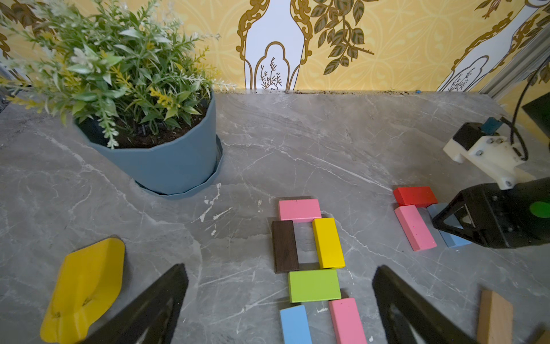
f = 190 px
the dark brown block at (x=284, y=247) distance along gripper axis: 11 centimetres
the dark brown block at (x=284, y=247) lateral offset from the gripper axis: right: 1 centimetre
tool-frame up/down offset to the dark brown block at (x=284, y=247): down: 11 centimetres
